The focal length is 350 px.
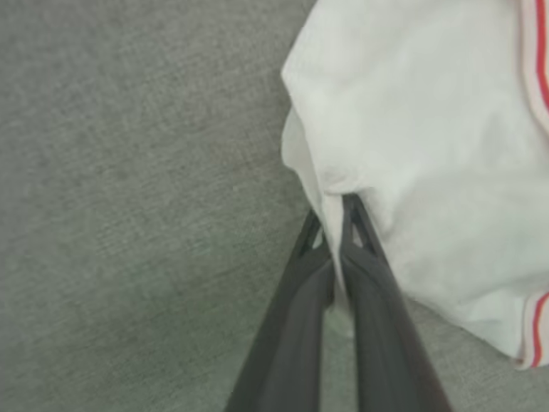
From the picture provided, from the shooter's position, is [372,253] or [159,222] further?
[159,222]

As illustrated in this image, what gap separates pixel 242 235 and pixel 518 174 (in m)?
0.09

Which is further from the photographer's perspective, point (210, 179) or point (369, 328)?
point (210, 179)

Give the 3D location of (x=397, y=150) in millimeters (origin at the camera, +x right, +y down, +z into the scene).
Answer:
(39, -18, 105)

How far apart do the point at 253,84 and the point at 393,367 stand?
86mm

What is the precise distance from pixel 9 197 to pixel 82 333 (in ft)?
0.16

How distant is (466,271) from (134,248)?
0.11m

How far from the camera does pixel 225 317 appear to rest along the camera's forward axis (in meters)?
0.12

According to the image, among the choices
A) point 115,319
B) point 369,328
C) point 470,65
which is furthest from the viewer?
point 115,319

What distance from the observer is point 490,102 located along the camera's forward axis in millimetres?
102

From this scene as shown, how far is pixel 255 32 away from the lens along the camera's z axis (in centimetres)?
10.5

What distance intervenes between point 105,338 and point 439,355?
117 millimetres

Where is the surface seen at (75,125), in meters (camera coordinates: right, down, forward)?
(-0.060, -0.025, 0.112)

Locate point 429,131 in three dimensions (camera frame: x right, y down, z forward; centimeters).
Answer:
(5.0, -2.4, 10.5)

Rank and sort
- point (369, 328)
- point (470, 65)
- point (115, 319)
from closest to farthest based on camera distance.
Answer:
point (369, 328)
point (470, 65)
point (115, 319)

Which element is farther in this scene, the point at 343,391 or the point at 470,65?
the point at 343,391

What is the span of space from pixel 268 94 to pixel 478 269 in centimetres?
8.9

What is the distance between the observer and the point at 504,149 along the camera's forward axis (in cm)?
10.3

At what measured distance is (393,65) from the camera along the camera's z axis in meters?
0.10

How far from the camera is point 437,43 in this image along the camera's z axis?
3.98 inches

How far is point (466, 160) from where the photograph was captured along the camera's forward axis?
0.344ft

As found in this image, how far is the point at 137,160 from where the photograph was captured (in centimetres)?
11.3

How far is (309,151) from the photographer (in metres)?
0.11
